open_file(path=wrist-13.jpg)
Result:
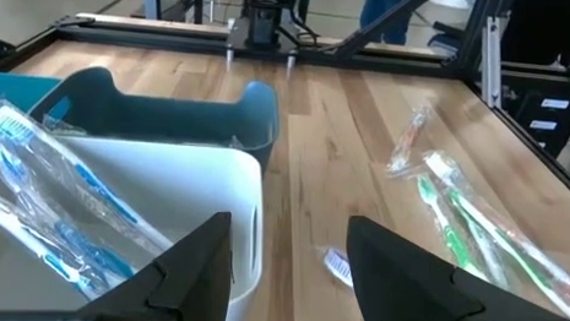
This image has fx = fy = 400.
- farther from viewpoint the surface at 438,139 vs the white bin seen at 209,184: The surface at 438,139
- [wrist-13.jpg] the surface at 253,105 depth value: 412 millimeters
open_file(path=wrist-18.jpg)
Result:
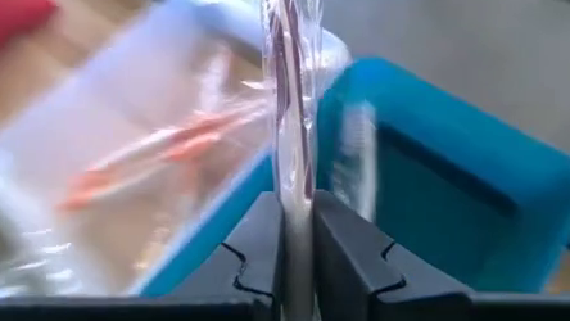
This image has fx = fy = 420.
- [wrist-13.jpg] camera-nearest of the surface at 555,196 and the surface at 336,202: The surface at 336,202
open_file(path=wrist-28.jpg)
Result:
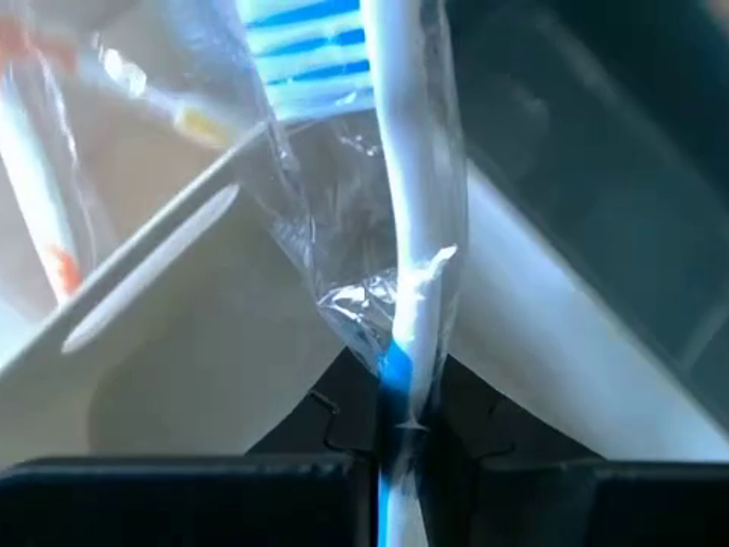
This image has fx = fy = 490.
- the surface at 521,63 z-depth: 223 millimeters
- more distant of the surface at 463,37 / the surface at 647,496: The surface at 463,37
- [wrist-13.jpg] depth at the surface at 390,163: 462 millimeters
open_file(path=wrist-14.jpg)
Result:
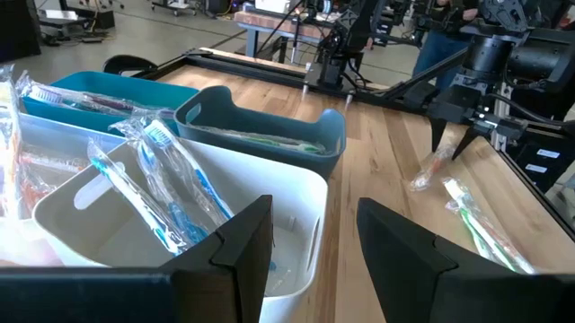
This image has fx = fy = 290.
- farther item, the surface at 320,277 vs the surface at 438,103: The surface at 438,103
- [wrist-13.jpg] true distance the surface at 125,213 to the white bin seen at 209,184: 63 millimeters
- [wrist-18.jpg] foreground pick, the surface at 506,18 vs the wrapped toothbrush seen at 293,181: The wrapped toothbrush seen at 293,181
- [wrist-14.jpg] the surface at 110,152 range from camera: 256 millimeters
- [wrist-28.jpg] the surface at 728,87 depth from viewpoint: 211 millimeters
